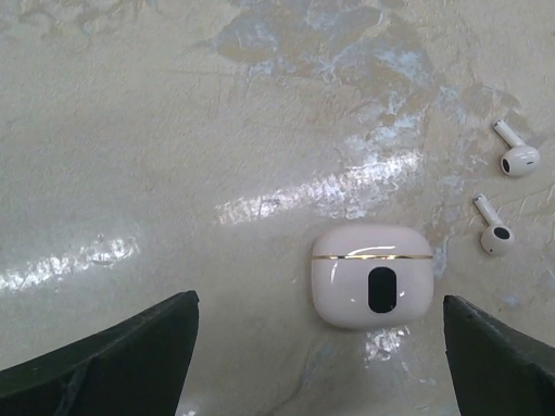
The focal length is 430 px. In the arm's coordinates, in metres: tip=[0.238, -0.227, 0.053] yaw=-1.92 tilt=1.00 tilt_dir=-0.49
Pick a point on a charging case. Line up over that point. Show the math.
Charging case: pixel (373, 279)
Going straight down, the gripper lands at: (309, 302)
Error right in the image: about 0.025 m
Error up in the image: about 0.009 m
Image right, in the arm's axes = (cos(yaw), sin(yaw)) = (cos(-1.92), sin(-1.92)) = (-0.342, -0.940)
Image up, in the arm's axes = (-sin(yaw), cos(yaw)) = (0.940, -0.342)
Move = error right * image right + error up * image up = 0.025 * (-0.342, -0.940) + 0.009 * (0.940, -0.342) = (0.000, -0.027) m
Target = tip + move = (0.238, -0.227) + (0.000, -0.027) = (0.238, -0.254) m
Distance to move = sqrt(0.000^2 + (-0.027)^2) = 0.027 m
Lined up before moving (within 0.02 m)? 0.027 >= 0.02, so no
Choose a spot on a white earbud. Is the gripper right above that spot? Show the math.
White earbud: pixel (520, 160)
Going straight down, the gripper lands at: (309, 302)
Error right in the image: about 0.106 m
Error up in the image: about 0.069 m
Image right, in the arm's axes = (cos(yaw), sin(yaw)) = (cos(-1.92), sin(-1.92)) = (-0.342, -0.940)
Image up, in the arm's axes = (-sin(yaw), cos(yaw)) = (0.940, -0.342)
Move = error right * image right + error up * image up = 0.106 * (-0.342, -0.940) + 0.069 * (0.940, -0.342) = (0.029, -0.123) m
Target = tip + move = (0.238, -0.227) + (0.029, -0.123) = (0.267, -0.350) m
Distance to move = sqrt(0.029^2 + (-0.123)^2) = 0.126 m
Lined up (within 0.02 m)? 0.126 >= 0.02, so no
